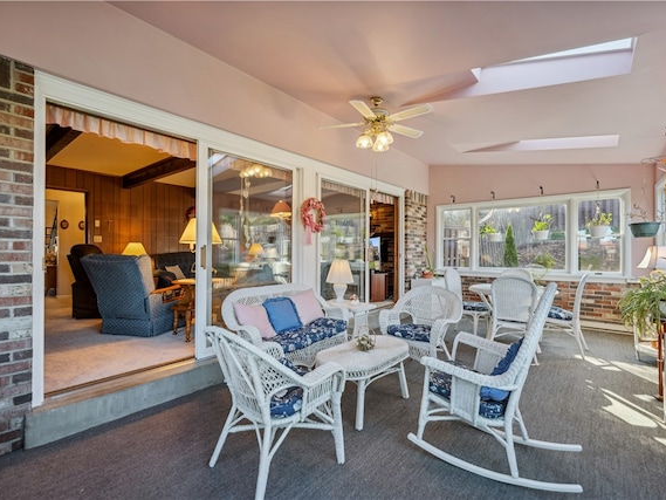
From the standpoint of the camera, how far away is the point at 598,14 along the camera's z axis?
2.26 m

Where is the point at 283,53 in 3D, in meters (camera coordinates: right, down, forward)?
(-0.44, -1.74, 3.07)

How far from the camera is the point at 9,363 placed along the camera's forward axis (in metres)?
2.18

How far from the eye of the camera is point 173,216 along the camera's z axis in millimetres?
8166

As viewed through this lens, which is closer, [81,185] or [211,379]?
[211,379]

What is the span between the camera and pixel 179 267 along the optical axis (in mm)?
6869

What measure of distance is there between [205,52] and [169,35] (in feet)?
1.11

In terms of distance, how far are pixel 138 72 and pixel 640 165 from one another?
670 cm

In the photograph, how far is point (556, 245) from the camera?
243 inches

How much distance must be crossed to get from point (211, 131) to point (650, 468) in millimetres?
4141

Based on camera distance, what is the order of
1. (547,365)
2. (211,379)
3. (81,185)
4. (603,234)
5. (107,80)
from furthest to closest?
1. (81,185)
2. (603,234)
3. (547,365)
4. (211,379)
5. (107,80)

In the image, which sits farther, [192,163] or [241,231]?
[192,163]

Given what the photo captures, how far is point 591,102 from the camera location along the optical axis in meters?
3.44

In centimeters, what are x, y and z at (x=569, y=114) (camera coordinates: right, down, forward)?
(255, -147, 376)

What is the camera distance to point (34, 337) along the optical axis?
7.54ft

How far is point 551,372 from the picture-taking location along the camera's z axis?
12.0 ft

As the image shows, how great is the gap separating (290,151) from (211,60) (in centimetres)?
129

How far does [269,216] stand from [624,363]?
440 cm

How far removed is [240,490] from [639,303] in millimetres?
3676

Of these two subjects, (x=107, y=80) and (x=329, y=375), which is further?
(x=107, y=80)

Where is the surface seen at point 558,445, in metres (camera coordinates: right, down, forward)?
(1.44, 1.24, 2.21)

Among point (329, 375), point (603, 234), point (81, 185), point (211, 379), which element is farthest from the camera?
point (81, 185)

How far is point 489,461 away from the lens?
6.86 feet
